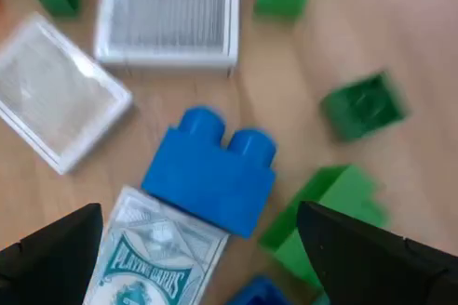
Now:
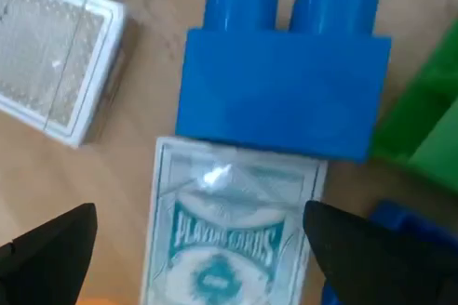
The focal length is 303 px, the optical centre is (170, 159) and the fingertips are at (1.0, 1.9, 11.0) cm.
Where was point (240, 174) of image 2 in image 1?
[172, 228]
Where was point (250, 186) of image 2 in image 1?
[176, 238]
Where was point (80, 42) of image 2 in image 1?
[92, 105]
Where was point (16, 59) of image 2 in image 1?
[40, 98]
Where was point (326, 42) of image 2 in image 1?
[243, 163]
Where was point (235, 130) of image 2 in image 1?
[179, 196]
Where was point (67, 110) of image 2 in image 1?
[64, 145]
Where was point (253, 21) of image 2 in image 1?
[208, 136]
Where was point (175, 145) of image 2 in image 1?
[134, 194]
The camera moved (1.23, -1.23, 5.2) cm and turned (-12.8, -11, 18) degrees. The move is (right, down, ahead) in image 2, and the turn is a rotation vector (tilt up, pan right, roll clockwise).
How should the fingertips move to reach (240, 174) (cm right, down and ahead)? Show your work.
In image 1: (172, 228)
Lens distortion: small
Corrected for the turn = (172, 228) rotated by (12.8, 11, -18) degrees = (240, 148)
Parallax in y = 148 - 174 = -26 px
Pixels from centre = 148 - 159 = -11 px
Depth = (focal length × move down - pixels from centre × move ahead) / parallax = (303 × (-1.23) - (-11) × 5.2) / (-26) = (-372.69 - (-57.2)) / (-26) = -315.49 / (-26) = 12.1 cm
Right of the camera = (x - centre x) × depth / focal length = (240 - 170) × 12.1 / 303 = 2.8 cm
Down from the camera = (y - centre y) × depth / focal length = (174 - 159) × 12.1 / 303 = 0.6 cm
From the fingertips = (right, down, depth) - fingertips = (2.8, 0.6, 12.1) - (1.0, 1.9, 11.0) = (1.8, -1.3, 1.1) cm
Between the fingers? no
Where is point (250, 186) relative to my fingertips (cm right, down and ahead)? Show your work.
In image 1: (176, 238)
Lens distortion: small
Corrected for the turn = (176, 238) rotated by (12.8, 11, -18) degrees = (247, 156)
Parallax in y = 156 - 186 = -30 px
Pixels from centre = 156 - 159 = -3 px
Depth = (focal length × move down - pixels from centre × move ahead) / parallax = (303 × (-1.23) - (-3) × 5.2) / (-30) = (-372.69 - (-15.6)) / (-30) = -357.09 / (-30) = 11.9 cm
Right of the camera = (x - centre x) × depth / focal length = (250 - 170) × 11.9 / 303 = 3.1 cm
Down from the camera = (y - centre y) × depth / focal length = (186 - 159) × 11.9 / 303 = 1.1 cm
From the fingertips = (right, down, depth) - fingertips = (3.1, 1.1, 11.9) - (1.0, 1.9, 11.0) = (2.1, -0.8, 0.9) cm
Between the fingers? maybe
